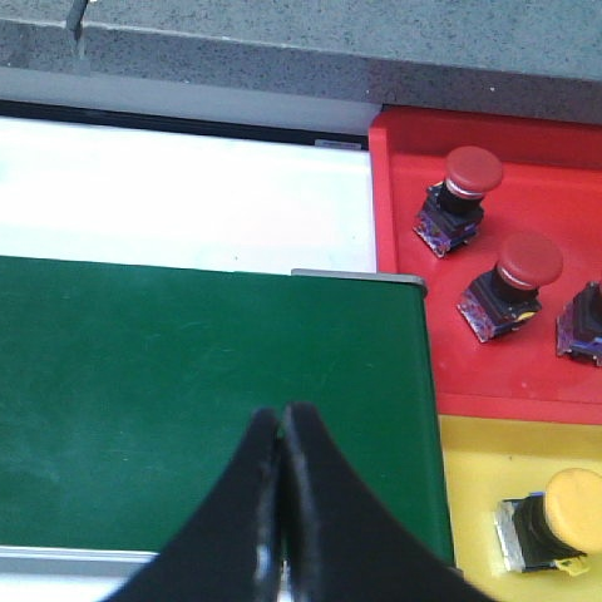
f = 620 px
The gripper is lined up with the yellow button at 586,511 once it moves 13.6 cm to the right and 12.4 cm down.
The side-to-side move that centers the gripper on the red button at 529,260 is 14.1 cm to the right.
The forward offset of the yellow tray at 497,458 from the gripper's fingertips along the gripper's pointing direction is 21.4 cm.
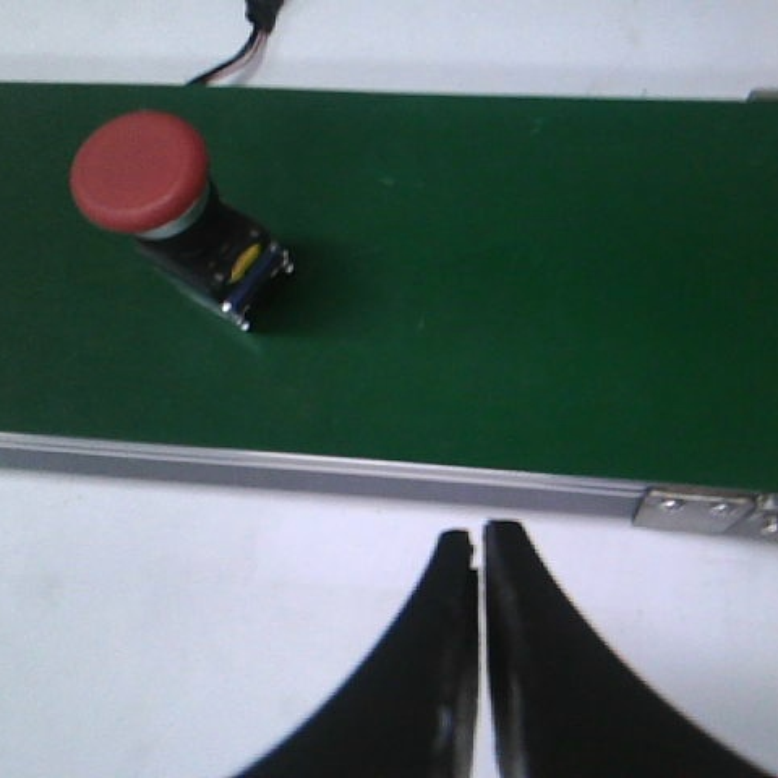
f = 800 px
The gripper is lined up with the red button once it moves 9.2 cm to the left and 4.6 cm up.
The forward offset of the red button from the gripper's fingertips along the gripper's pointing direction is 12.0 cm.
